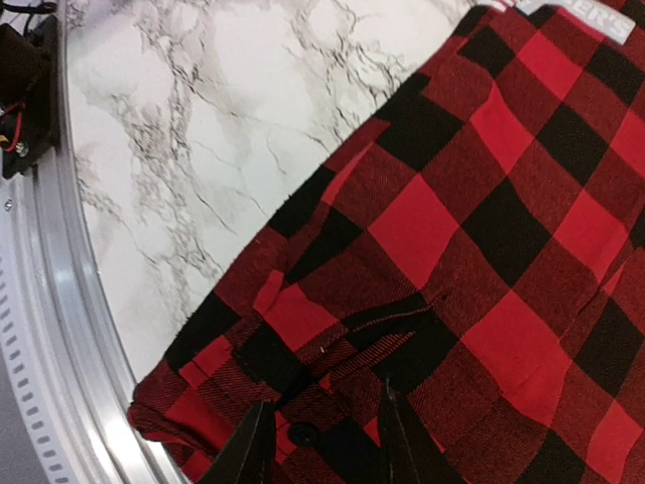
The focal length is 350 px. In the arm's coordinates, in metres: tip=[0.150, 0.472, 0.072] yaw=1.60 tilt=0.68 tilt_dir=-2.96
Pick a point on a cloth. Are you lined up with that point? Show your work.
Cloth: pixel (456, 261)
Where the gripper would land if lowered vertically: (330, 388)
Gap right in the image ~ 0.056 m
Gap up in the image ~ 0.051 m
Image right, in the arm's axes = (cos(yaw), sin(yaw)) = (cos(1.60), sin(1.60)) = (-0.029, 1.000)
Image up, in the arm's axes = (-sin(yaw), cos(yaw)) = (-1.000, -0.029)
Move = gap right * image right + gap up * image up = 0.056 * (-0.029, 1.000) + 0.051 * (-1.000, -0.029) = (-0.053, 0.055) m
New position = tip + move = (0.150, 0.472) + (-0.053, 0.055) = (0.097, 0.527) m
Length of the move = sqrt((-0.053)**2 + 0.055**2) = 0.076 m
Lined up (within 0.02 m)? 0.076 >= 0.02, so no
